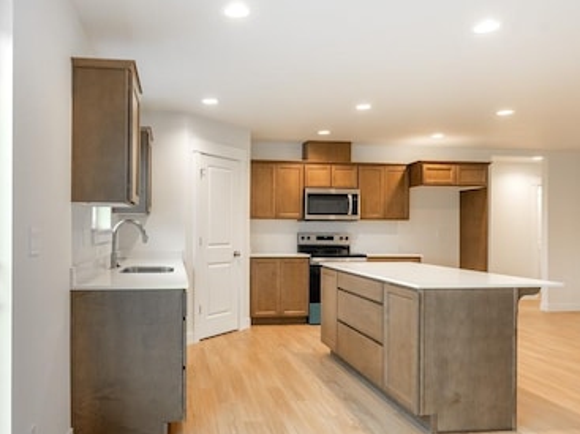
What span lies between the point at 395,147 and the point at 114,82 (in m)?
5.18

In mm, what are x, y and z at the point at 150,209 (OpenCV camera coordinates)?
(-1447, -77, 4644)

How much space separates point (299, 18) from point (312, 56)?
63cm

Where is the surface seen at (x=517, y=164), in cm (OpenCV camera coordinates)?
(405, -92, 907)

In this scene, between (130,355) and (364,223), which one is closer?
(130,355)

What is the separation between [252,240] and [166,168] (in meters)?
1.96

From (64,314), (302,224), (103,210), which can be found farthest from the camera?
(302,224)

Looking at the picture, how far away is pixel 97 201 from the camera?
247cm

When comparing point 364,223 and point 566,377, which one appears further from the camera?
point 364,223

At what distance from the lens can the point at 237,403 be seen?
10.3 ft

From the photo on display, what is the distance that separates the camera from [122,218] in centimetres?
464

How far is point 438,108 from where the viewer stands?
495 centimetres

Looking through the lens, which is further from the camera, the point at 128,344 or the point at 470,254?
the point at 470,254

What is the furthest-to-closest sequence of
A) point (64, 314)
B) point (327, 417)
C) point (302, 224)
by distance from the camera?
point (302, 224) → point (327, 417) → point (64, 314)

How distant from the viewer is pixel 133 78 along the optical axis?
2579 mm

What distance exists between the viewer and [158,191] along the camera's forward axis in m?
4.77

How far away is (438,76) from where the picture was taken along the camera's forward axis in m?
3.97

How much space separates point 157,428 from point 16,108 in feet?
5.93

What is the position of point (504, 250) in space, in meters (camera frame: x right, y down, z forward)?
(3.80, 0.62, 8.92)

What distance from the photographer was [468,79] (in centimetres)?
406

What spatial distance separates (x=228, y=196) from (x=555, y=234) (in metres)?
5.05

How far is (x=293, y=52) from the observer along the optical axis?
336 cm

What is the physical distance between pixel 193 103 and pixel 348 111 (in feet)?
5.32
